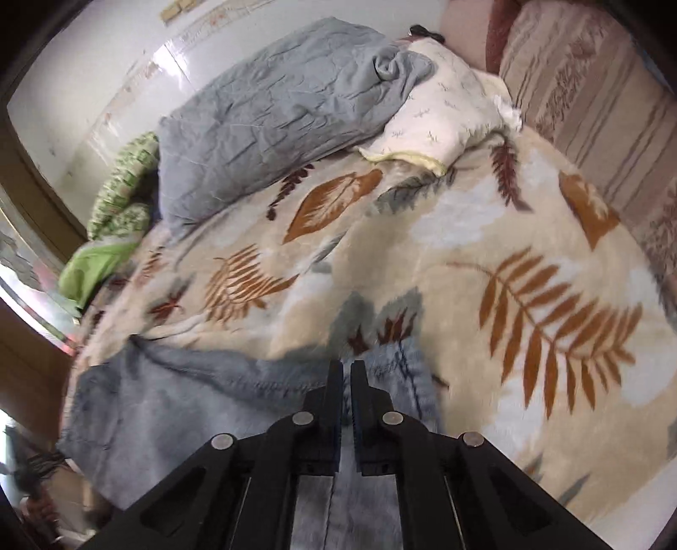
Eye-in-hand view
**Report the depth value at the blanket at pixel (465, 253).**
About 21.8 centimeters.

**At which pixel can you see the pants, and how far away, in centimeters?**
(190, 401), 21.4 centimeters

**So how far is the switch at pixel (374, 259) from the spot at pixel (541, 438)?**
Not in this picture.

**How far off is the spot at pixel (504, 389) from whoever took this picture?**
About 14.6 centimeters.

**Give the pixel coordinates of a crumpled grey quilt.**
(275, 105)

